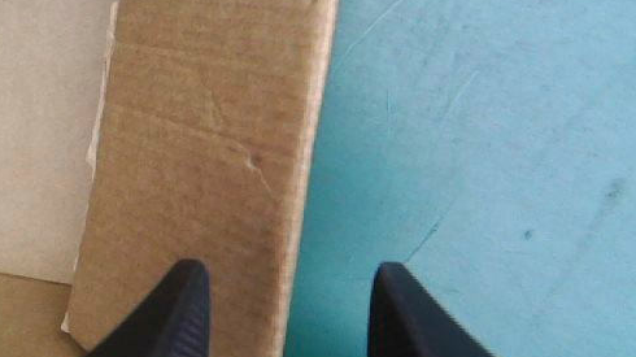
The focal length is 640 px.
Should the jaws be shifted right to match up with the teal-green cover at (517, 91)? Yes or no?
yes

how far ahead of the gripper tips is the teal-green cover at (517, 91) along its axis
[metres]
0.145 m forward.

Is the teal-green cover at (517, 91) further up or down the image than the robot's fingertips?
Up.

